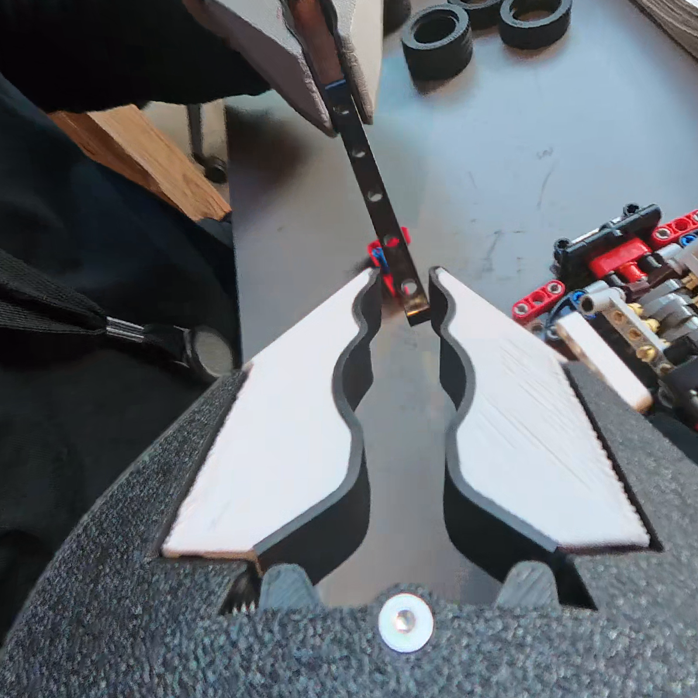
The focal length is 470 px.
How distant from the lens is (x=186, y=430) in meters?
0.086

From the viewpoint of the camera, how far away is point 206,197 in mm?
1125

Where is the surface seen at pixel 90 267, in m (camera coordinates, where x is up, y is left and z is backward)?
(0.039, 0.113, -0.226)

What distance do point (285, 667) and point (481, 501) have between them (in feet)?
0.108

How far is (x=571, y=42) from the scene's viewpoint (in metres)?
0.257

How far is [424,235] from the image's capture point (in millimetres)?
243

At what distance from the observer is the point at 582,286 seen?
0.606 ft

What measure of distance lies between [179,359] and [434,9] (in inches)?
10.13

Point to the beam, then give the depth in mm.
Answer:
(376, 194), 146 mm

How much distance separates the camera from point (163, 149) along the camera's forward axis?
1010 millimetres

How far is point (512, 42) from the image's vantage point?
26.9 cm

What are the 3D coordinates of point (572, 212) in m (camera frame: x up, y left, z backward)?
(0.069, -0.112, -0.218)

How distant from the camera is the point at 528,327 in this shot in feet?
0.604

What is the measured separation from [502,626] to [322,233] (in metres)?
0.240
